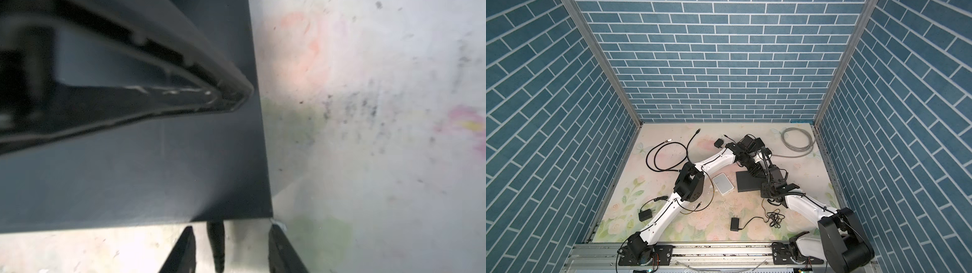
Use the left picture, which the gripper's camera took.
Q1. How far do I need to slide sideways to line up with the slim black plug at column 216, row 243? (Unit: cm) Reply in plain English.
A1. 0.5 centimeters to the left, roughly.

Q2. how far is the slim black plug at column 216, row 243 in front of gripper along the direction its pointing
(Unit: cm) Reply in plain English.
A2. Around 0.9 centimeters forward.

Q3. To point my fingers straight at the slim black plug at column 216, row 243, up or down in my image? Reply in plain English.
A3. Down, in its own frame.

